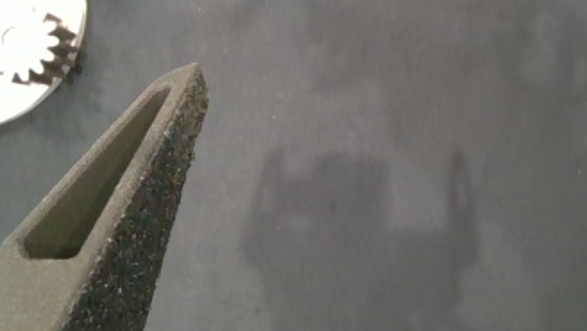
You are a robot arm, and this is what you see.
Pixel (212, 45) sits 13 inches from the camera.
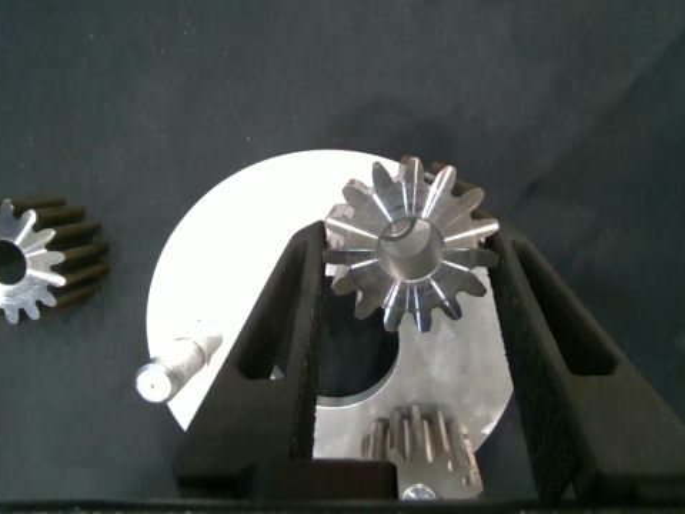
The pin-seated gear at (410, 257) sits 4 inches from the camera.
